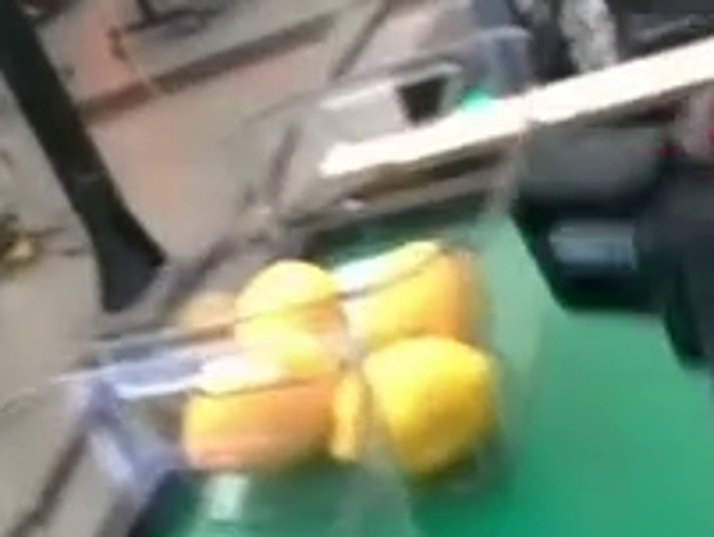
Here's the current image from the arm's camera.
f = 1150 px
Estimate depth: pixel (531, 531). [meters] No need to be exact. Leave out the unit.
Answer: 0.43
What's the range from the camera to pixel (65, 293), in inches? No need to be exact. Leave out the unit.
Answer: 138
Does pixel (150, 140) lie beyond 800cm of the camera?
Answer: no
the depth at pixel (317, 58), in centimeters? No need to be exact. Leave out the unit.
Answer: 437
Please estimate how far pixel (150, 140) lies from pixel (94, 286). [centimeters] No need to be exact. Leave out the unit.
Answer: 100
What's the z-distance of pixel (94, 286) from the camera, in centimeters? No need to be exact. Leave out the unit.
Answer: 348
